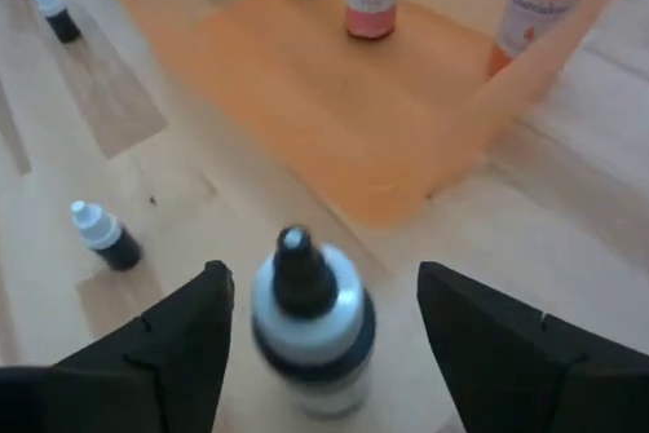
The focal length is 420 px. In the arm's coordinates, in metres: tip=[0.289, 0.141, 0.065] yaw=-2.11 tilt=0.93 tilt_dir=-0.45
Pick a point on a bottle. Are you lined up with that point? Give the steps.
Bottle: at (309, 317)
Spot straight below the gripper: (327, 277)
Gap right in the picture ~ -0.004 m
Gap up in the picture ~ -0.014 m
Picture right, in the arm's axes = (cos(yaw), sin(yaw)) = (cos(-2.11), sin(-2.11)) = (-0.513, -0.858)
Picture up, in the arm's axes = (-sin(yaw), cos(yaw)) = (0.858, -0.513)
Move = gap right * picture right + gap up * picture up = -0.004 * (-0.513, -0.858) + (-0.014) * (0.858, -0.513) = (-0.010, 0.011) m
New position = tip + move = (0.289, 0.141) + (-0.010, 0.011) = (0.279, 0.152) m
Distance to move = sqrt((-0.010)**2 + 0.011**2) = 0.015 m
Lined up (within 0.02 m)? 0.015 < 0.02, so yes
